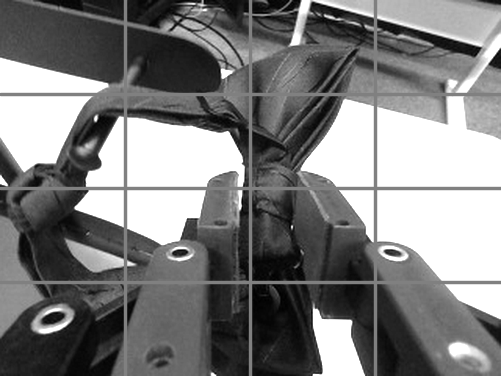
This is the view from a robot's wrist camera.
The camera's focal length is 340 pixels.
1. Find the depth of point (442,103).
approximately 60.6 inches
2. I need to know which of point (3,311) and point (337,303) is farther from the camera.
point (3,311)
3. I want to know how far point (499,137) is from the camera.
approximately 57.0 inches
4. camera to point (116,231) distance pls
approximately 9.4 inches
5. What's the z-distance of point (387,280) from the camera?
approximately 2.4 inches
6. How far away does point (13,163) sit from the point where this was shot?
approximately 7.5 inches
